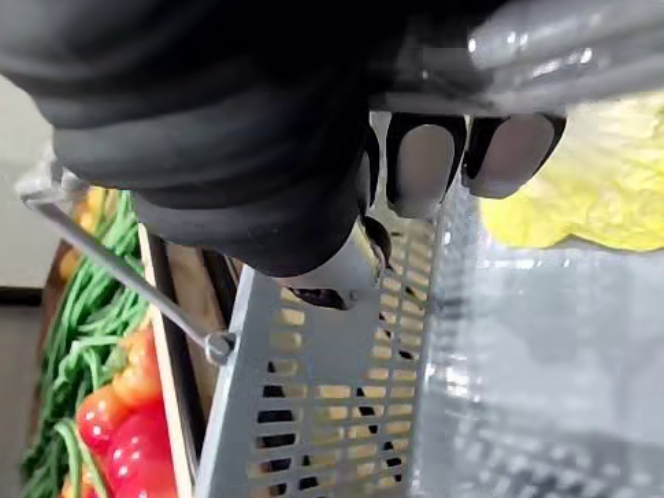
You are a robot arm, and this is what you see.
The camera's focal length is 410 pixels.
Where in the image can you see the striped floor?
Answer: Not in this picture
